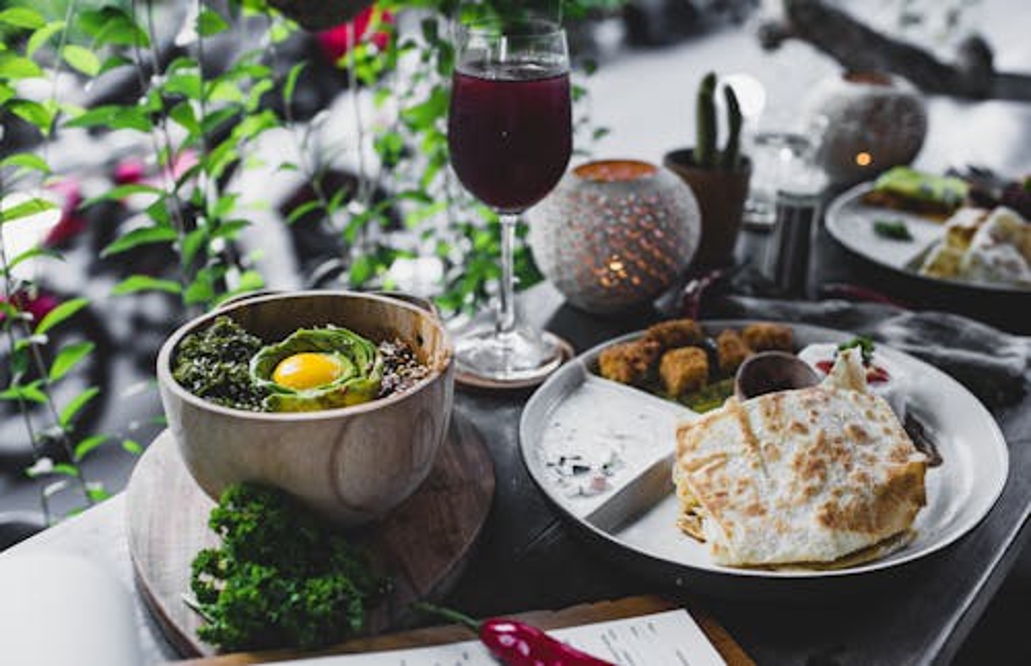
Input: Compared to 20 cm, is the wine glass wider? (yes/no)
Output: No
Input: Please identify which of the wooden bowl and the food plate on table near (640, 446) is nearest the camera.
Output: The wooden bowl
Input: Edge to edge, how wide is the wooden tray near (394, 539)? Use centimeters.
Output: About 19.0 cm
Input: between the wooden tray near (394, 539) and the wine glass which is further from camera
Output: The wine glass
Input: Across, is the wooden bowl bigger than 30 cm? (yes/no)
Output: No
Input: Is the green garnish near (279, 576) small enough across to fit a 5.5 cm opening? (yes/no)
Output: No
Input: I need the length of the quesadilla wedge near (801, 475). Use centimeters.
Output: About 13.1 cm
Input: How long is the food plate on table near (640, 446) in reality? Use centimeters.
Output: About 27.6 cm
